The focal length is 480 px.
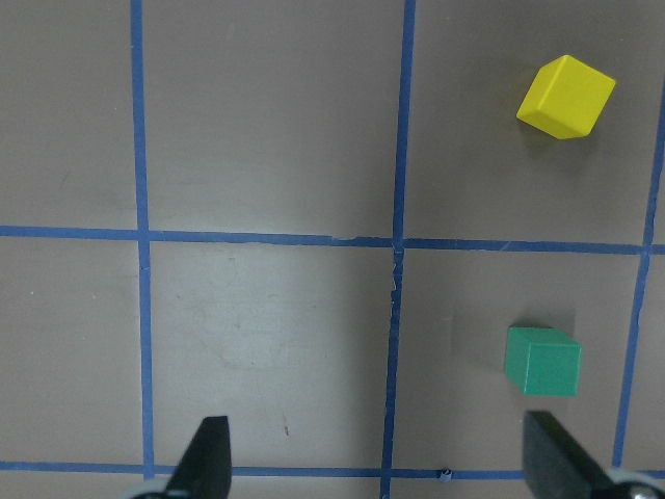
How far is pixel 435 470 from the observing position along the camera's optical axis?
0.49 m

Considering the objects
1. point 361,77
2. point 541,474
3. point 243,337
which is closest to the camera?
point 541,474

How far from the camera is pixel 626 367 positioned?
482 mm

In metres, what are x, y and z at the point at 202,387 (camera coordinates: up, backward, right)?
(-0.134, -0.475, -0.131)

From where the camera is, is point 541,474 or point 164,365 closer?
point 541,474

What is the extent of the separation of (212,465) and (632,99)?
0.48m

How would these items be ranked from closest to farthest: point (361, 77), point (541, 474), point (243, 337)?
1. point (541, 474)
2. point (361, 77)
3. point (243, 337)

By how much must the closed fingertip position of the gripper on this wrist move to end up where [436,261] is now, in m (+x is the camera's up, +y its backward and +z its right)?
(0.048, -0.301, 0.085)

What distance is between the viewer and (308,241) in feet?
1.49

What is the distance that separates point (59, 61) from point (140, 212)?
0.483ft

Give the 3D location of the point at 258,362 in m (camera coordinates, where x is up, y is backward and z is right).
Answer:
(-0.109, -0.472, -0.076)

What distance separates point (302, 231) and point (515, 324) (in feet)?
0.75

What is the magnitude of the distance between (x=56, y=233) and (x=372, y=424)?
35.5cm

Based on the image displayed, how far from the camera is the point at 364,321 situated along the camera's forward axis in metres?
0.47

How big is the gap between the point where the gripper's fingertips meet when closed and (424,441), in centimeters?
36.4

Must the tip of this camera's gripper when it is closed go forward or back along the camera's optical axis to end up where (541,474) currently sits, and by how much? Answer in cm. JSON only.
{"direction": "back", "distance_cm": 2.9}

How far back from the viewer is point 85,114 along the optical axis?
1.415 ft

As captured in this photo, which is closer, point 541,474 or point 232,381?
point 541,474

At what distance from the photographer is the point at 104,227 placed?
17.64 inches

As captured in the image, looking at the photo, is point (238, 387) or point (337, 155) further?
point (238, 387)

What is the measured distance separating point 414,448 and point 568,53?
405 mm

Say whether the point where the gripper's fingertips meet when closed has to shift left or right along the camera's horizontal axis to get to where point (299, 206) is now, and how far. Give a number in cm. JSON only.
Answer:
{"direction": "left", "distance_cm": 4.6}

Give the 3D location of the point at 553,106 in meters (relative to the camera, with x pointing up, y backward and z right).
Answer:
(0.118, -0.392, 0.177)

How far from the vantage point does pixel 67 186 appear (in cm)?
44.1

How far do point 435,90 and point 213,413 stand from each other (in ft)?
1.23

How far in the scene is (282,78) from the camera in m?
0.43

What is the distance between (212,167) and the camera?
44.2 centimetres
